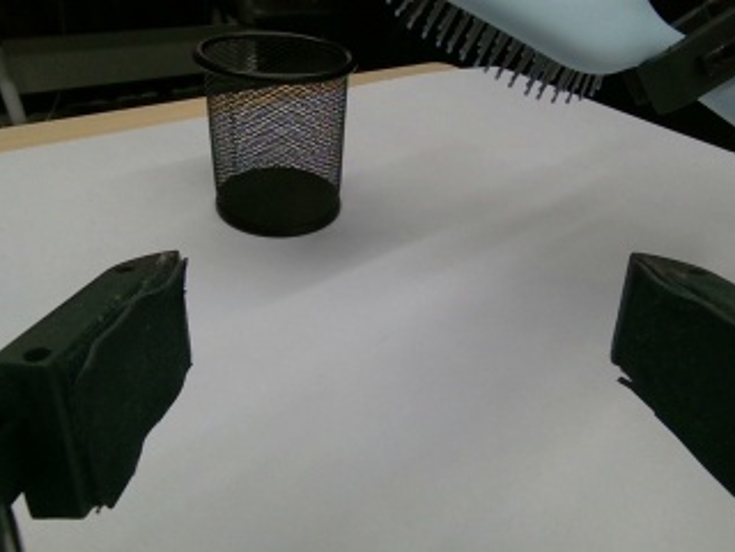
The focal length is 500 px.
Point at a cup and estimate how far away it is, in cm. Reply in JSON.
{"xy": [279, 132], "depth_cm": 26.8}
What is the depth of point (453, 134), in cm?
46.7
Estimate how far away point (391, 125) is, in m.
0.468
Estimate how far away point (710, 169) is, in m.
0.468
